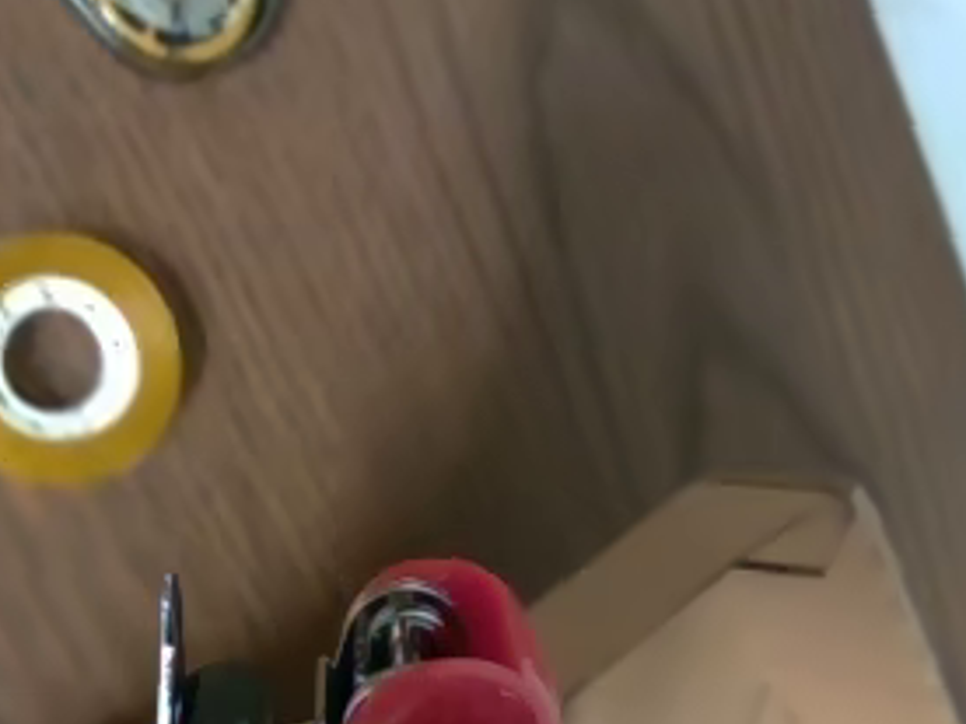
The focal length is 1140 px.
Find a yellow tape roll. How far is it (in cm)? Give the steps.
Position in the image: (40, 274)
Endpoints: (54, 236), (54, 480)
Apparent size = 480 − 236 = 244 px
Real size ≈ 5.4 cm
Depth = focal length × real size / apparent size = 1140 × 5.4 / 244 = 25.2 cm
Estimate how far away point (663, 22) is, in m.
0.320
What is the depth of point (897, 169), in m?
0.359
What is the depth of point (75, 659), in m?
0.280
